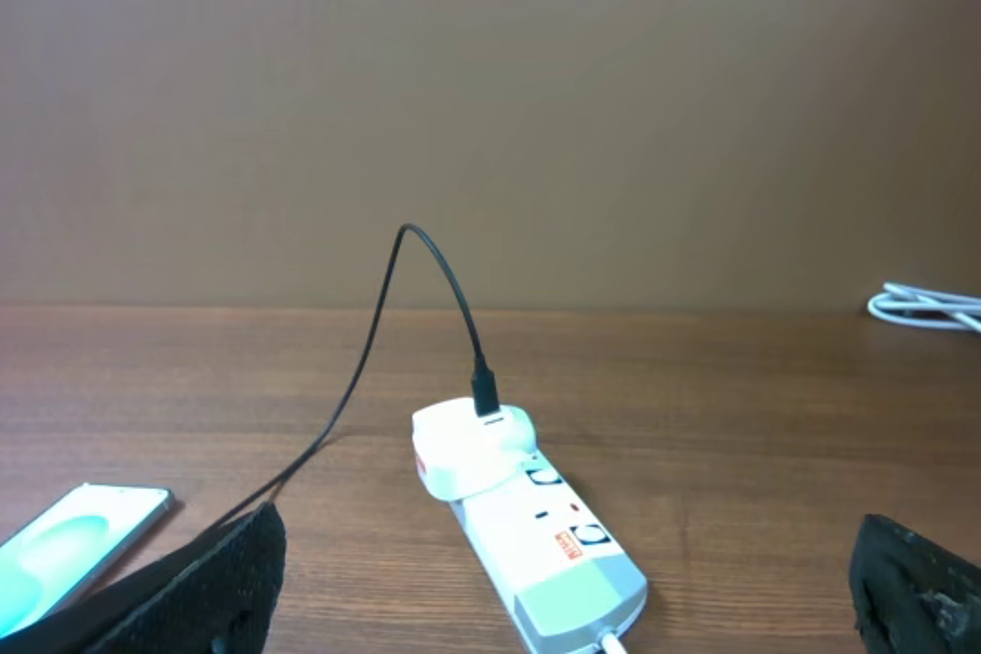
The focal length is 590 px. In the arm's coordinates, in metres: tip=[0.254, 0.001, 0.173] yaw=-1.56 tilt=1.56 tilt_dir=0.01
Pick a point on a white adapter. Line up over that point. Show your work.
White adapter: at (475, 451)
Where the gripper would land: below the image
Offset right in the image ≈ -0.053 m
Offset up in the image ≈ 0.200 m
Image right, in the arm's axes = (cos(yaw), sin(yaw)) = (cos(-1.56), sin(-1.56)) = (0.011, -1.000)
Image up, in the arm's axes = (-sin(yaw), cos(yaw)) = (1.000, 0.011)
Move = offset right × image right + offset up × image up = -0.053 × (0.011, -1.000) + 0.200 × (1.000, 0.011) = (0.199, 0.055) m
New position = tip + move = (0.254, 0.001) + (0.199, 0.055) = (0.453, 0.056) m
Length of the move = √(0.199² + 0.055²) = 0.206 m
Lined up to begin with (within 0.02 m)? 0.206 ≥ 0.02, so no
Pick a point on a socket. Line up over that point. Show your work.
Socket: at (558, 553)
Where the gripper would land: below the image
Offset right in the image ≈ -0.004 m
Offset up in the image ≈ 0.151 m
Image right, in the arm's axes = (cos(yaw), sin(yaw)) = (cos(-1.56), sin(-1.56)) = (0.011, -1.000)
Image up, in the arm's axes = (-sin(yaw), cos(yaw)) = (1.000, 0.011)
Move = offset right × image right + offset up × image up = -0.004 × (0.011, -1.000) + 0.151 × (1.000, 0.011) = (0.151, 0.006) m
New position = tip + move = (0.254, 0.001) + (0.151, 0.006) = (0.405, 0.007) m
Length of the move = √(0.151² + 0.006²) = 0.151 m
Lined up to begin with (within 0.02 m)? 0.151 ≥ 0.02, so no
